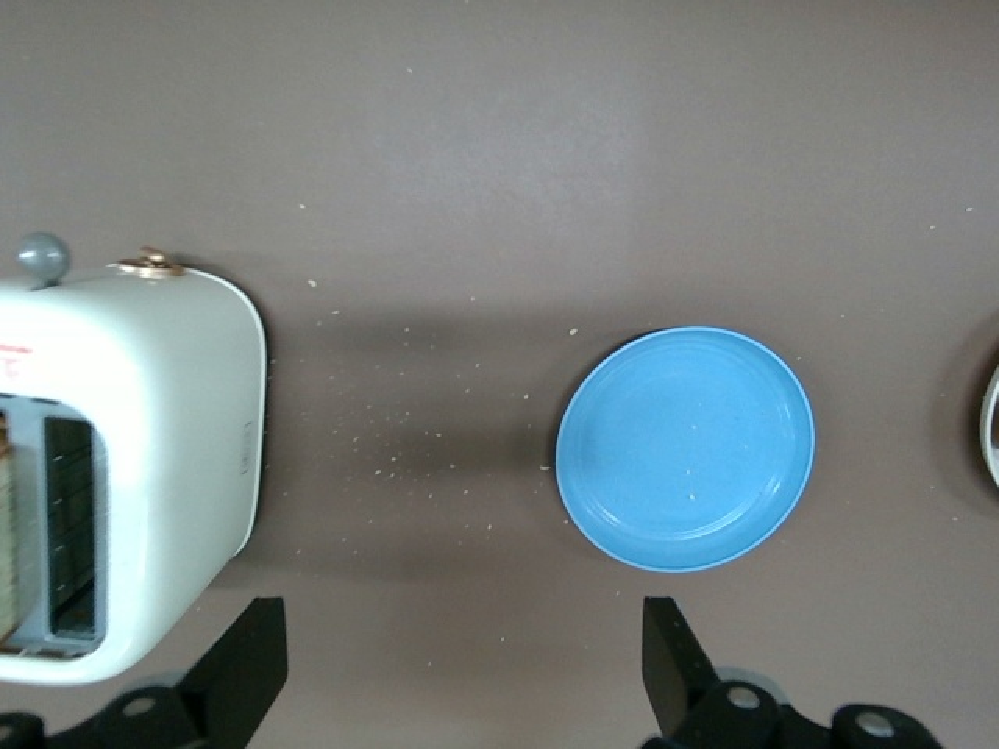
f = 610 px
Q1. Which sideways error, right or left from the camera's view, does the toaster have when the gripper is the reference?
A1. left

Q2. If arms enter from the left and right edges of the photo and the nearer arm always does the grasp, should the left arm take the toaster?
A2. yes

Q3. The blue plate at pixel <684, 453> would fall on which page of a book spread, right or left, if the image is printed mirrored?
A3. left

